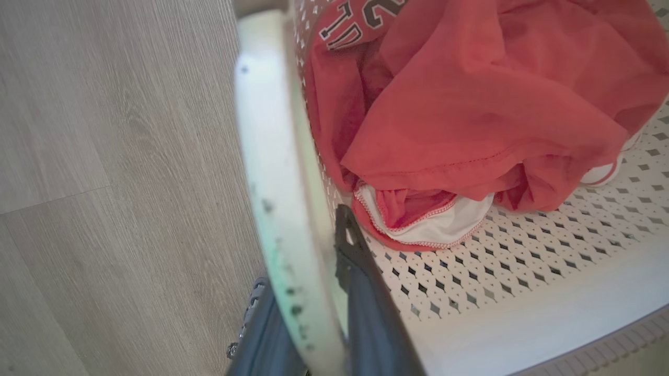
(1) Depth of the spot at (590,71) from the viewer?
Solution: I'd estimate 148 millimeters.
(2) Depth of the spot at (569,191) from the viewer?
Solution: I'd estimate 176 millimeters.
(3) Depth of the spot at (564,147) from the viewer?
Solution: I'd estimate 138 millimeters.
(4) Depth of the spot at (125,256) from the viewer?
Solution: I'd estimate 404 millimeters.
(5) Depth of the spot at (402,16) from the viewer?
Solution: I'd estimate 122 millimeters.
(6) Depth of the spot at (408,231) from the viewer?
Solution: I'd estimate 180 millimeters.
